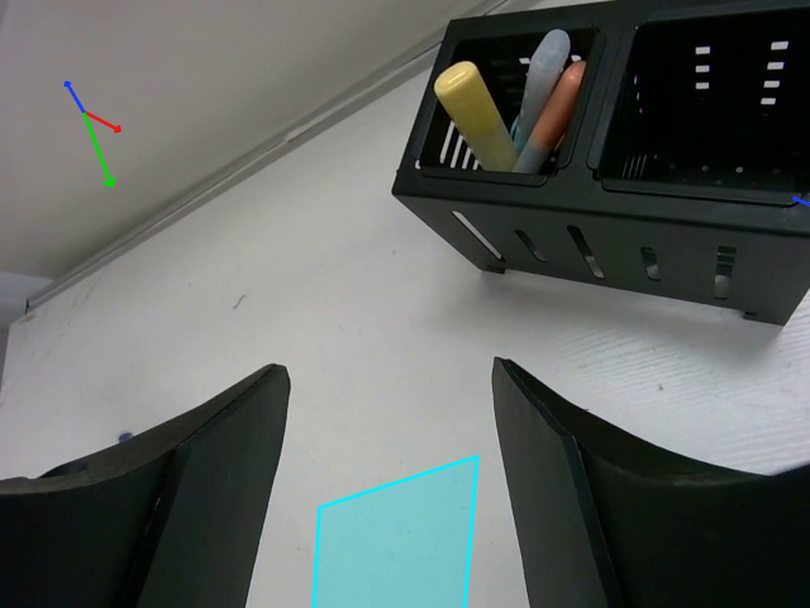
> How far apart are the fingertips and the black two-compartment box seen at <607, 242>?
13.9 centimeters.
